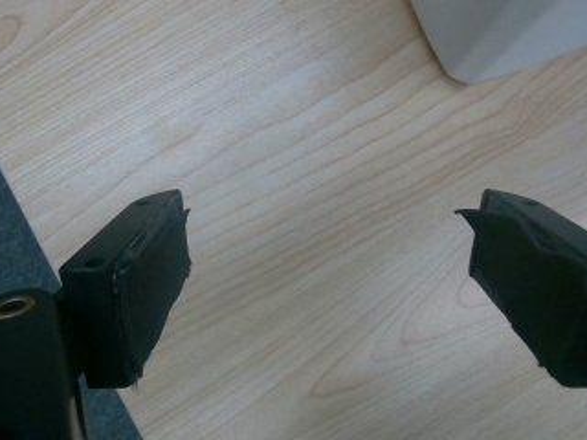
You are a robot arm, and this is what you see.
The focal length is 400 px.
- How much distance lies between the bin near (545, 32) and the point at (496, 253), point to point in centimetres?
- 9.9 cm.
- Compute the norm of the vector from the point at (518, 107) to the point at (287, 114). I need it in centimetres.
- 11.0 cm.
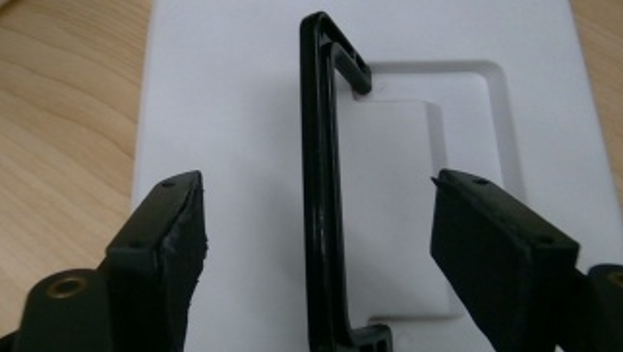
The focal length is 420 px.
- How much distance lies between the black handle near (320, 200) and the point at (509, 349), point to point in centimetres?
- 5.5 cm.
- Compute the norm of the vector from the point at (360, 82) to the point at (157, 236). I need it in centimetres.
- 11.0 cm.
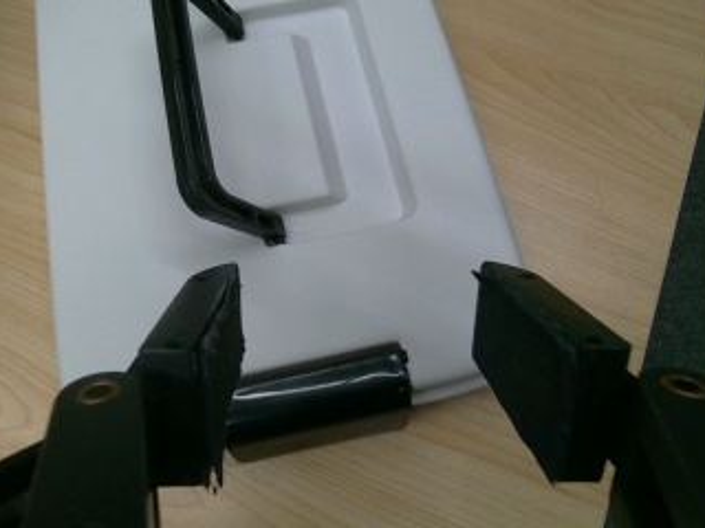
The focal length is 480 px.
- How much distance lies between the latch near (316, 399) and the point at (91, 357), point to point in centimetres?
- 8.2 cm.
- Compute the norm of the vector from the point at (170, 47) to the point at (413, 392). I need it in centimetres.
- 14.3 cm.
